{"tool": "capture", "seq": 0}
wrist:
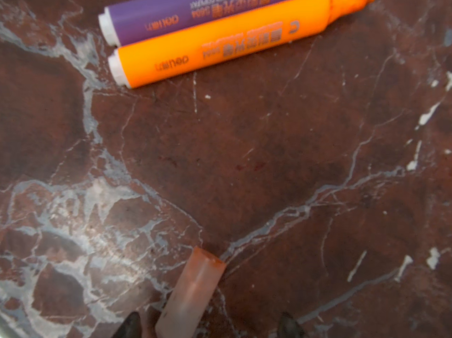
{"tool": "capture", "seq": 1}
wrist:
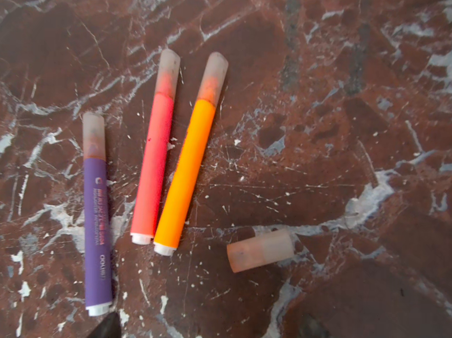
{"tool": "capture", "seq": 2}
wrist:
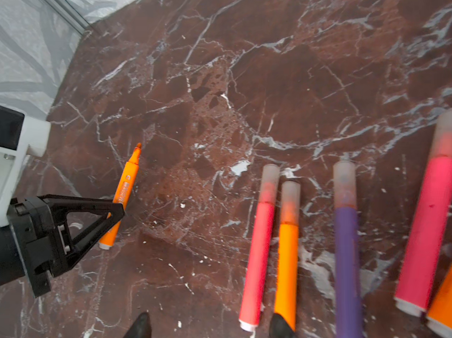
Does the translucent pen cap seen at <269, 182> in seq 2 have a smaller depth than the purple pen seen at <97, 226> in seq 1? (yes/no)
no
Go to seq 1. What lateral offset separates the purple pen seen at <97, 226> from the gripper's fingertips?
2.8 inches to the left
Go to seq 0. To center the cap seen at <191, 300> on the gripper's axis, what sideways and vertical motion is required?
0.2 inches to the left and 0.2 inches up
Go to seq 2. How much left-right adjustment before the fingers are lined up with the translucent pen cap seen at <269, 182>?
2.4 inches to the right
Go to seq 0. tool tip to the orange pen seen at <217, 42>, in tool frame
0.3 inches to the right, 3.7 inches up and 2.2 inches forward
